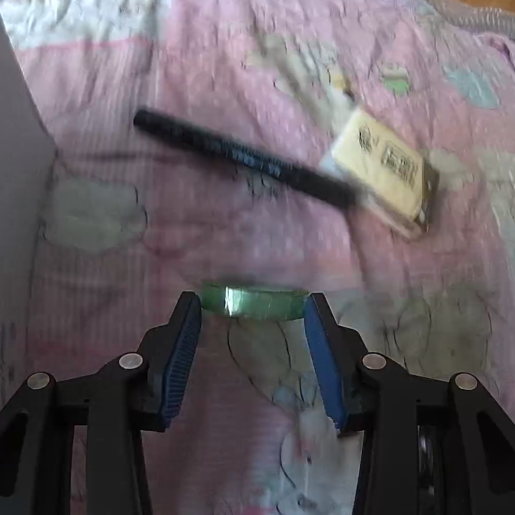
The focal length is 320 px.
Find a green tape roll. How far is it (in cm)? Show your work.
Location: (254, 305)
Opposite edges: (251, 320), (254, 287)
Size in the image = √((254 - 251)² + (320 - 287)²) = 33 px
Physical size ≈ 1.5 cm
Depth = focal length · physical size / size in the image = 320 · 1.5 / 33 = 14.5 cm
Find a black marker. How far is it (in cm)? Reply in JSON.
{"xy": [246, 159], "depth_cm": 17.3}
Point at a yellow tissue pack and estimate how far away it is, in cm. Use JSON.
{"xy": [386, 173], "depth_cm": 16.9}
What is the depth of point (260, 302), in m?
0.139
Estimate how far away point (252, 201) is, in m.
0.175
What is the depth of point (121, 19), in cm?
22.0
